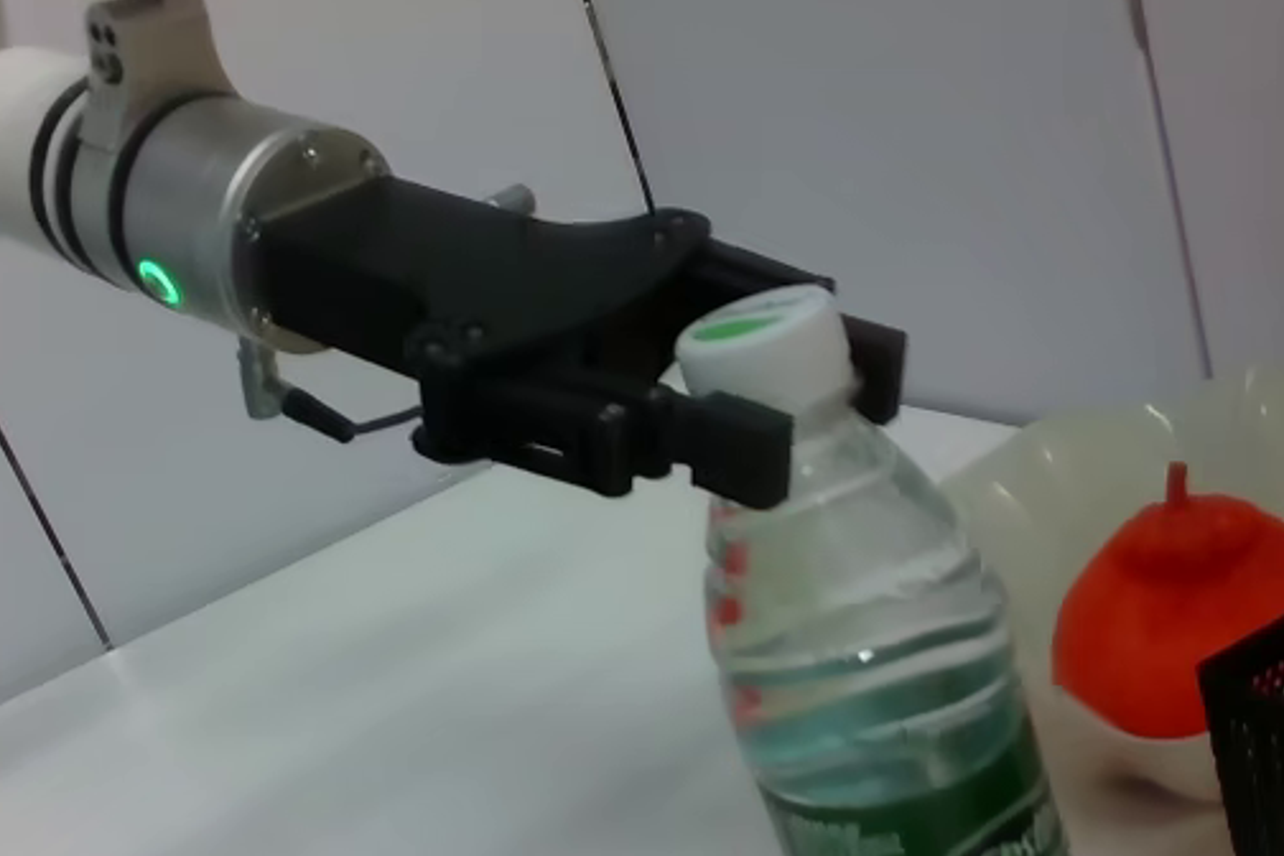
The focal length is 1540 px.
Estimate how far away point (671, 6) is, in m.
0.82
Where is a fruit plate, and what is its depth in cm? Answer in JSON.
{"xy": [1043, 500], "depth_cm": 53.8}
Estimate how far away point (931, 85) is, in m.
0.67
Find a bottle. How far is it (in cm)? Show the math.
Location: (857, 615)
Opposite edges: (739, 737), (1012, 661)
Span in pixels = √((1012 - 739)² + (737 - 661)²) = 283 px
Actual span ≈ 5.8 cm
Depth = focal length · actual span / span in pixels = 1540 · 5.8 / 283 = 31.6 cm
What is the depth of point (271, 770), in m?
0.66
